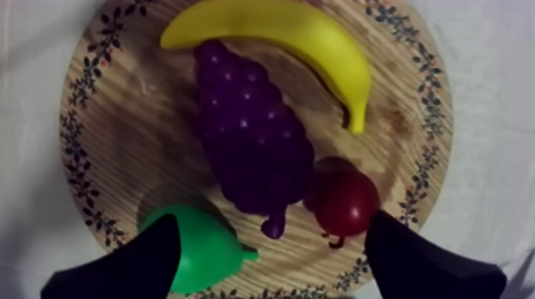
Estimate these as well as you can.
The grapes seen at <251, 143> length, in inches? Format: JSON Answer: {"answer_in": 4.6}
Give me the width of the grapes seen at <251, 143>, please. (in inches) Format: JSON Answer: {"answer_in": 2.4}
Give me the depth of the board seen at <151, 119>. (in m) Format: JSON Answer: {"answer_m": 0.219}
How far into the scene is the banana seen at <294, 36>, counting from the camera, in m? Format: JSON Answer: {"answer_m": 0.179}
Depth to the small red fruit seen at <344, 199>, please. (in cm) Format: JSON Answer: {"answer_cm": 20.5}
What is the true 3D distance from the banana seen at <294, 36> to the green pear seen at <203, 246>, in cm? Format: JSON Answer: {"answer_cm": 14.6}
